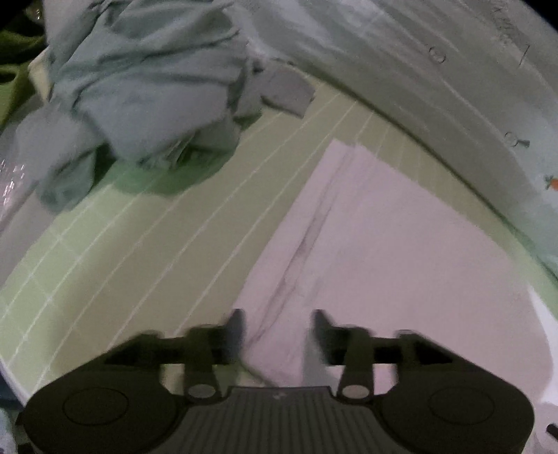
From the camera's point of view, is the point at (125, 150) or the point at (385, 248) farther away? My answer is the point at (385, 248).
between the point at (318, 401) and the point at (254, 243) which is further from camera The point at (254, 243), by depth.
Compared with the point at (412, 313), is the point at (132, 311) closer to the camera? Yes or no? yes
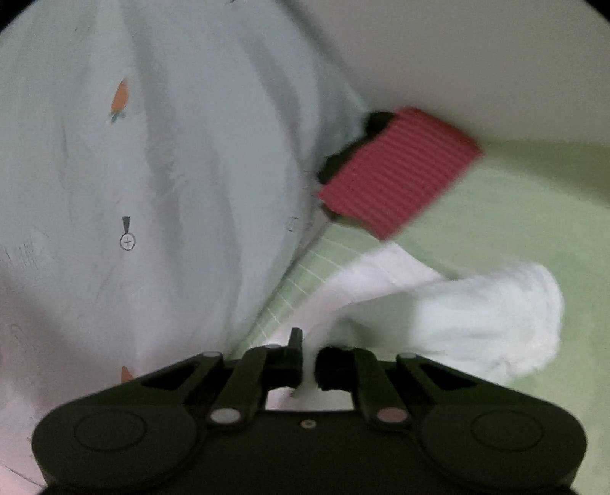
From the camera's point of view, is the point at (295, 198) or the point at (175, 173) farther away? My answer is the point at (295, 198).
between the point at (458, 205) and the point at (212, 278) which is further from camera The point at (212, 278), by depth.
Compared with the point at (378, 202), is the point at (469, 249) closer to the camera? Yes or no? yes
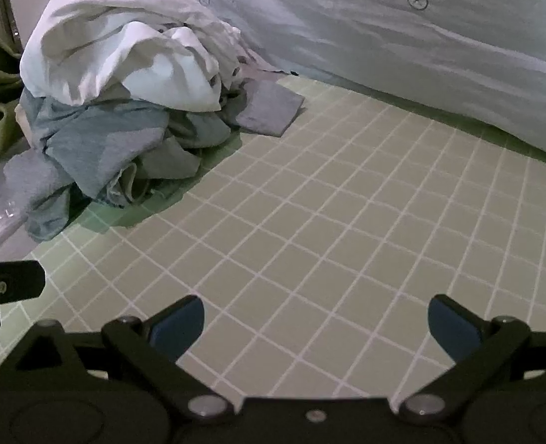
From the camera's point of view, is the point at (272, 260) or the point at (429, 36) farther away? My answer is the point at (429, 36).
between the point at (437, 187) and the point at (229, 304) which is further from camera The point at (437, 187), by depth.
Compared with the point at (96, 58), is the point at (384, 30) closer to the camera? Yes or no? no
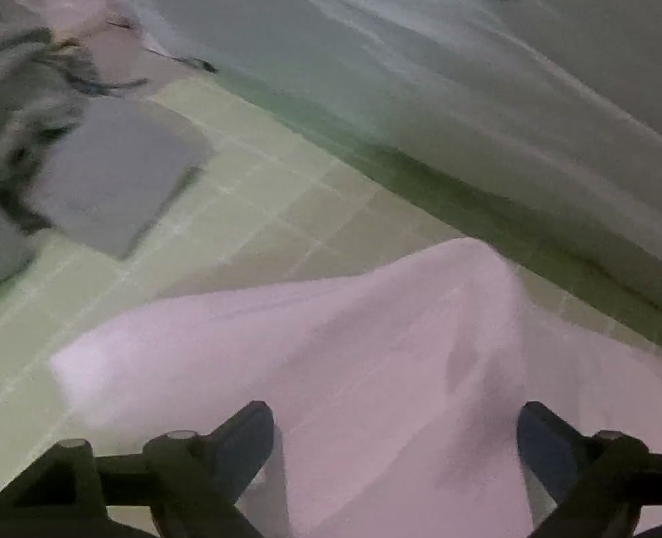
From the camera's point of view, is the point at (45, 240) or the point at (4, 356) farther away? My answer is the point at (45, 240).
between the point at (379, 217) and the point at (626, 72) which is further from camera The point at (379, 217), by depth.
